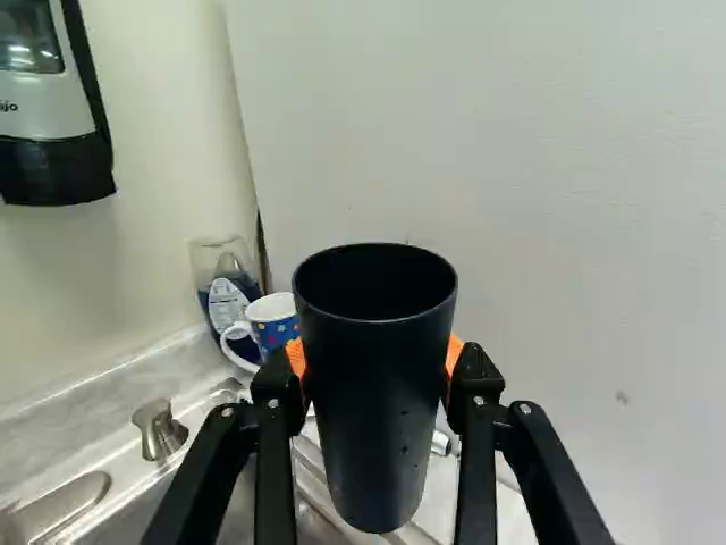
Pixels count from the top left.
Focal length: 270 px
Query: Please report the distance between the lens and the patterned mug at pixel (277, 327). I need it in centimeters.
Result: 37.3 centimeters.
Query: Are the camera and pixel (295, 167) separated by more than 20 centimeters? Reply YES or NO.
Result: YES
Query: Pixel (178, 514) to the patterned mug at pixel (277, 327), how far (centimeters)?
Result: I get 30.1 centimeters.
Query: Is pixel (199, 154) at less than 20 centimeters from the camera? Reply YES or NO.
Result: NO
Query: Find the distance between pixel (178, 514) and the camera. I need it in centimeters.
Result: Depth: 8.1 centimeters.
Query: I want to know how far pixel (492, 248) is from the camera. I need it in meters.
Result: Its depth is about 0.232 meters.
